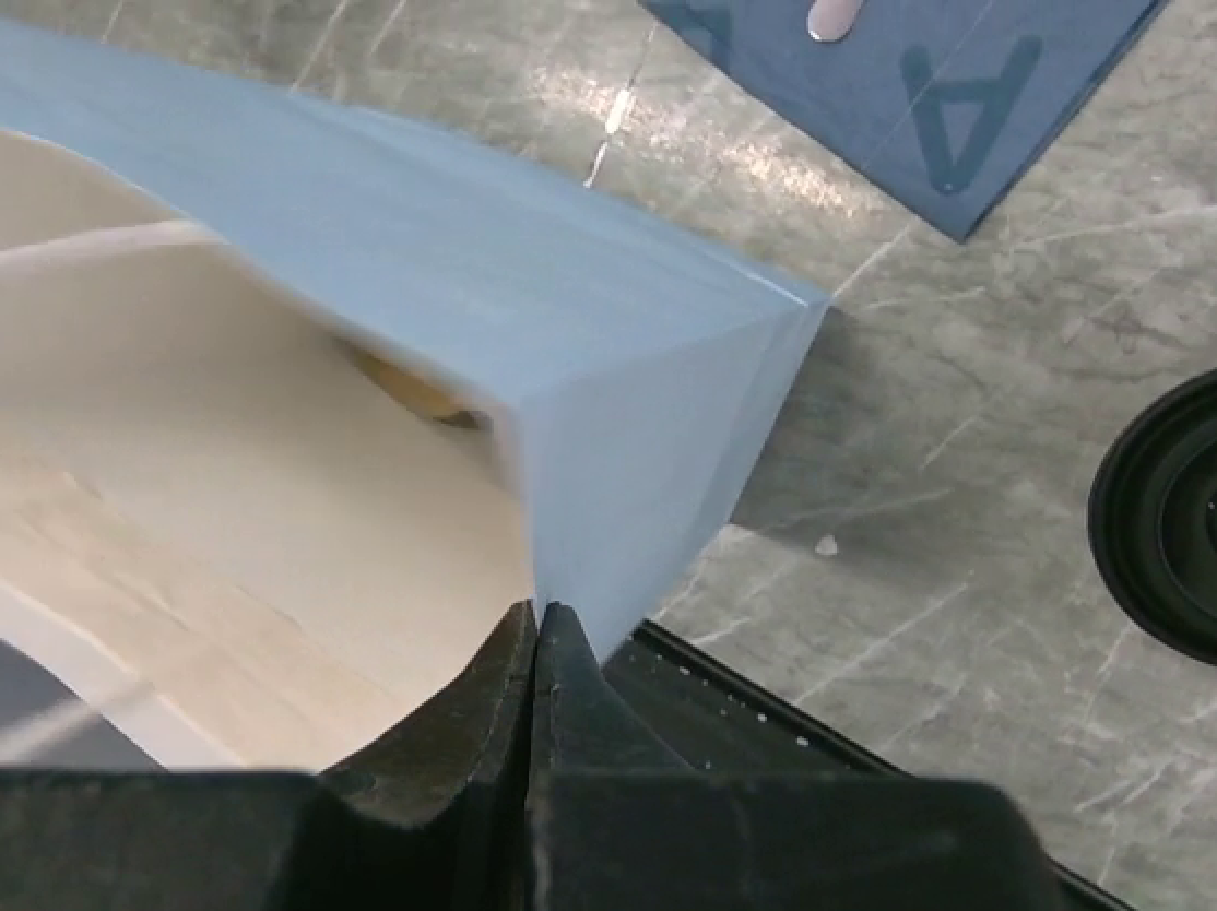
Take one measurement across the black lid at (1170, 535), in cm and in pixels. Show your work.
True size ~ 7.3 cm
Edge pixels: (1170, 392), (1170, 645)
Size in pixels = 645 - 392 = 253 px
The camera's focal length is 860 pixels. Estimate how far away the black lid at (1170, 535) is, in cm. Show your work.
Depth = focal length * true size / size in pixels = 860 * 7.3 / 253 = 24.8 cm
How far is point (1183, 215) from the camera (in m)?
0.310
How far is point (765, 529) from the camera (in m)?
0.387
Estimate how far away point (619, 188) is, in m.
0.392
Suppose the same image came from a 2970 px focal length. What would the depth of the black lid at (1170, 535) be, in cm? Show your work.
Depth = focal length * true size / size in pixels = 2970 * 7.3 / 253 = 85.7 cm
